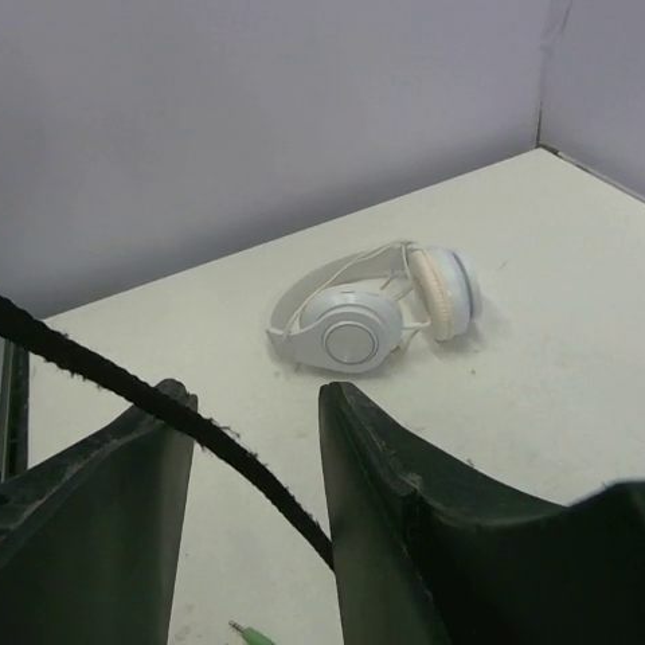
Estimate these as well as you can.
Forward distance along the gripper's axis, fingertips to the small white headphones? 23.1 centimeters
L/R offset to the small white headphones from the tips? right 7.0 centimeters
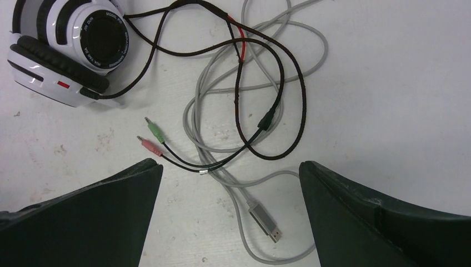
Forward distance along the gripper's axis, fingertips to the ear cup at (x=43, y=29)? 16.2 centimeters
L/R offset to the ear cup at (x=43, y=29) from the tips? left 19.6 centimeters
